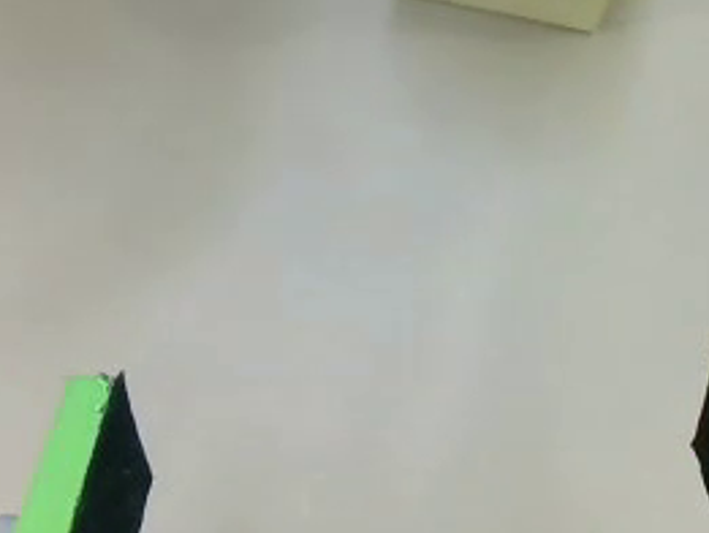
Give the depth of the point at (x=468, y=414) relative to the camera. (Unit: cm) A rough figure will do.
36

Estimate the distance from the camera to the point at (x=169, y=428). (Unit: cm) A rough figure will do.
36

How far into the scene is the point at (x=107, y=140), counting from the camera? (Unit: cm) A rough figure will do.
38

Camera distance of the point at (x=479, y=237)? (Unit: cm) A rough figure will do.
37

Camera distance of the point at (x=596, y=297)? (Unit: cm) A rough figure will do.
37

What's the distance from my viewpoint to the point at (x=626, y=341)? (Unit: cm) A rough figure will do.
37

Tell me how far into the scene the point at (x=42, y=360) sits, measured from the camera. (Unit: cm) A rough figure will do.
36

